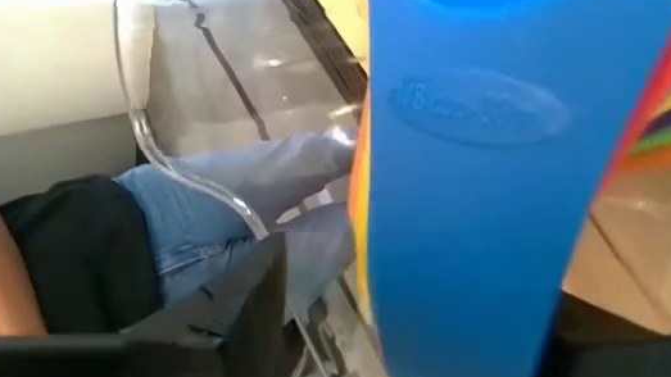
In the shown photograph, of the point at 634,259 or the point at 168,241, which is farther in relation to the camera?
the point at 168,241

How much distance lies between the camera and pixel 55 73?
1.799 meters

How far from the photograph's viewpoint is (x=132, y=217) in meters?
0.695

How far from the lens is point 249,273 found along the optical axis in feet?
0.257

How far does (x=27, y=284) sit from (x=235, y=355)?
2.314ft

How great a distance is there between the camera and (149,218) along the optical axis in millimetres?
718

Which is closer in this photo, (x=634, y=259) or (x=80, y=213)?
(x=634, y=259)

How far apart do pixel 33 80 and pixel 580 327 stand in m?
2.234

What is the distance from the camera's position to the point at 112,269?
66.2 centimetres

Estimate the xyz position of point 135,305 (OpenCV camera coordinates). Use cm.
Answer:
(-32.6, 19.1, 66.9)

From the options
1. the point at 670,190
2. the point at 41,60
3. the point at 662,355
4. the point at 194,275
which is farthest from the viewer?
the point at 41,60

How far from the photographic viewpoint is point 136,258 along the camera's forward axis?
679 millimetres

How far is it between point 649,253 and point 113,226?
2.356 feet

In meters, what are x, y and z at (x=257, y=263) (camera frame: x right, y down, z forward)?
(-0.016, 0.015, 0.084)

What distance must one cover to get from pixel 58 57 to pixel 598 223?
7.173ft

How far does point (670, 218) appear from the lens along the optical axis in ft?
0.391

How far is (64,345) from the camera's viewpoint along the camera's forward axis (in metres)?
0.034
